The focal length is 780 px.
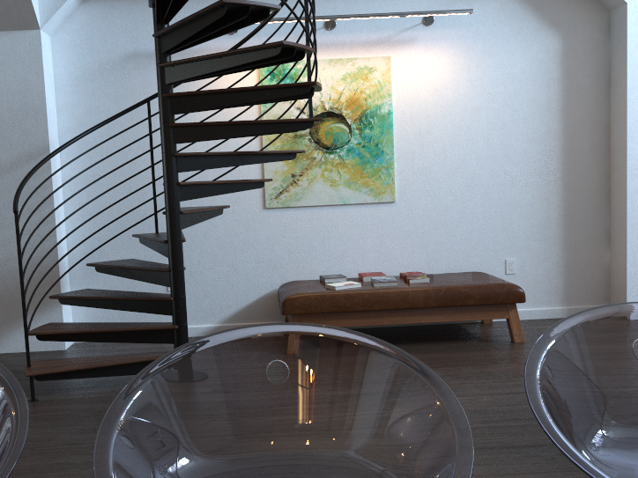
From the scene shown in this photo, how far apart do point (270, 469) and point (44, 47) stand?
222 inches

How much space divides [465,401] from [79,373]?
7.74ft

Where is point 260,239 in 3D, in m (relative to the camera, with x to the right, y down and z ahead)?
(-0.49, 0.00, 6.58)

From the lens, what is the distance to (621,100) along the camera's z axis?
6.52m

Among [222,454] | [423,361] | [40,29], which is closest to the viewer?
[222,454]

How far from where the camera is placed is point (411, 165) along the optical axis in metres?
6.63

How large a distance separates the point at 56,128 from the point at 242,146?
1659 mm

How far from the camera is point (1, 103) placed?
6.05 meters

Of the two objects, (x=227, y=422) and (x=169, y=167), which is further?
(x=169, y=167)

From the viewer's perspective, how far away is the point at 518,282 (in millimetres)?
6772

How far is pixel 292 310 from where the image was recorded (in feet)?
18.7

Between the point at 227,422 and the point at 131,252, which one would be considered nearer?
the point at 227,422

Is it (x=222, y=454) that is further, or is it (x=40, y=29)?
(x=40, y=29)

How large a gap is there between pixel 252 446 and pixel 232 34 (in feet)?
18.3

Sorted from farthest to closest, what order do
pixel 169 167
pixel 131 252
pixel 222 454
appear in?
1. pixel 131 252
2. pixel 169 167
3. pixel 222 454

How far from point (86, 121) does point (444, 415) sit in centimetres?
580

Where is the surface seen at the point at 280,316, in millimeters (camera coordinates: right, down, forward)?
(-327, 661, 6635)

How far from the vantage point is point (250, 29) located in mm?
6455

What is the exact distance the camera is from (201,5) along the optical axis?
6.41 meters

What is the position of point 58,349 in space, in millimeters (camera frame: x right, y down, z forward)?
(-2113, 893, 6207)

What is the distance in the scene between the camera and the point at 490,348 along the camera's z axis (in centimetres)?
572

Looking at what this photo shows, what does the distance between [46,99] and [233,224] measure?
1.78m

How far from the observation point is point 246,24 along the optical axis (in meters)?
4.49
